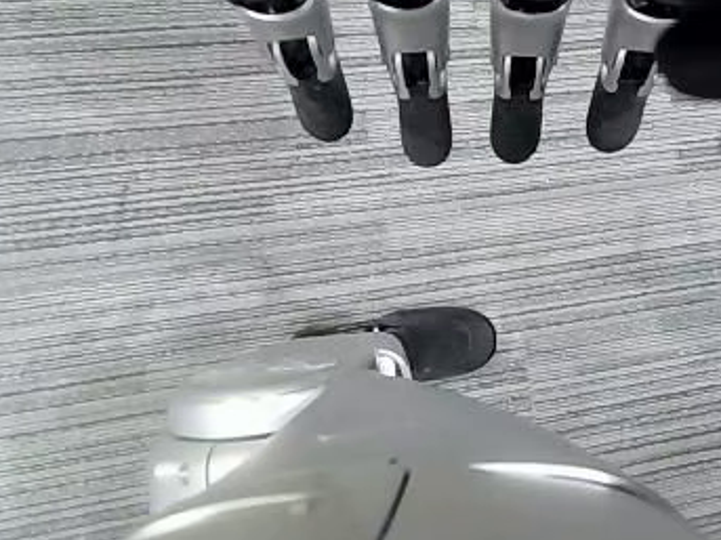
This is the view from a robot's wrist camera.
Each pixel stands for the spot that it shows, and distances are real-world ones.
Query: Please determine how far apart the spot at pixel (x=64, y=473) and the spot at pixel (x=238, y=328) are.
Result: 159 mm.
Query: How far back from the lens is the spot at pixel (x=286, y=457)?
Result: 160 mm.
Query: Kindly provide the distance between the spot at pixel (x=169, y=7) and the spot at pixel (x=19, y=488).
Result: 383 mm.
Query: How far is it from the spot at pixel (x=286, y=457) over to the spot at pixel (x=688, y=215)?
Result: 507 mm.
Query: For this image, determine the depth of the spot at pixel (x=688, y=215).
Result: 551 mm.
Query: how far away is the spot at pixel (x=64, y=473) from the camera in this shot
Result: 539 mm.
